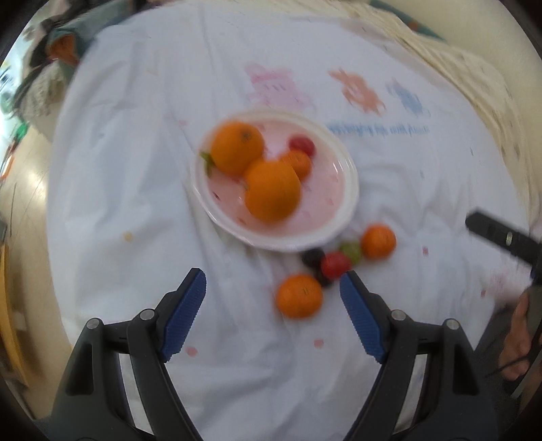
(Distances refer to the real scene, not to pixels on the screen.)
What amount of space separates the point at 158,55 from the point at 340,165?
0.42m

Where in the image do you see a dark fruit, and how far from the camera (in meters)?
(312,257), 0.211 meters

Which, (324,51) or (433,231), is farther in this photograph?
(324,51)

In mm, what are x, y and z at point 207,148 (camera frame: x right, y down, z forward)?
(-75, -80, 225)

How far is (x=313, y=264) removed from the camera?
210 mm

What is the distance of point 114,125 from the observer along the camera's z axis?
221mm

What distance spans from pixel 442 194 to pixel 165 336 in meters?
0.41

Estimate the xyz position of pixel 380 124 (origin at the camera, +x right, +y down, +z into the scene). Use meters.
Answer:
(0.195, -0.168, 0.313)

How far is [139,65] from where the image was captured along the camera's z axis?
0.854 feet

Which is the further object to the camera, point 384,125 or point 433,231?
point 384,125

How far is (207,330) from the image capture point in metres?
0.17

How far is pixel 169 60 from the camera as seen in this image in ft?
0.93

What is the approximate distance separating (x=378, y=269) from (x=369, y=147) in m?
0.19

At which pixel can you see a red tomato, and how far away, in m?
(336, 264), 0.189 m

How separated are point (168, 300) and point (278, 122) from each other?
0.863 ft

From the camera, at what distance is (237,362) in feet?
0.52

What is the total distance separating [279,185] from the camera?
187mm

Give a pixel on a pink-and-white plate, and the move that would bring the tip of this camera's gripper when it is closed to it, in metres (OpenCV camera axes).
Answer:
[341, 217], offset (0.078, -0.035, 0.094)

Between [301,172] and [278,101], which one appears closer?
[301,172]

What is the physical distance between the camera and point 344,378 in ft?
0.52
